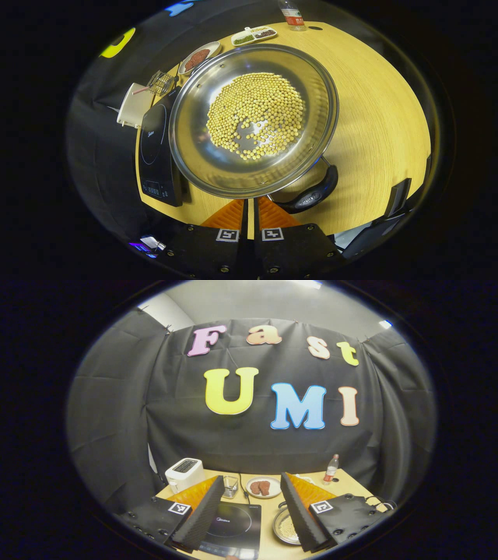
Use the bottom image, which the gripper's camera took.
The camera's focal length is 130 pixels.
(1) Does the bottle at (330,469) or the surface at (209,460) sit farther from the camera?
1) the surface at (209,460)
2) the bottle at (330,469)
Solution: 1)
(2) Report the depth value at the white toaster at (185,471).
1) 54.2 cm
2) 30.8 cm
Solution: 1)
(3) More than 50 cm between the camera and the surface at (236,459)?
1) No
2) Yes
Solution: 2)
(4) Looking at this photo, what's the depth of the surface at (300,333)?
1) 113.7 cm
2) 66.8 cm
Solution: 2)
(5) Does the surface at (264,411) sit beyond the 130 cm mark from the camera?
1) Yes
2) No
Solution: 2)
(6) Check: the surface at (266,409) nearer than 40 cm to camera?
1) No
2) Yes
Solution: 1)
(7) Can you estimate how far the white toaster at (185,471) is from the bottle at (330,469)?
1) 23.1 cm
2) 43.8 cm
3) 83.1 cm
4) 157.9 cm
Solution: 3)
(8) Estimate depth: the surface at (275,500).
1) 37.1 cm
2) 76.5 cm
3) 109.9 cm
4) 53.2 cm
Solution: 4)
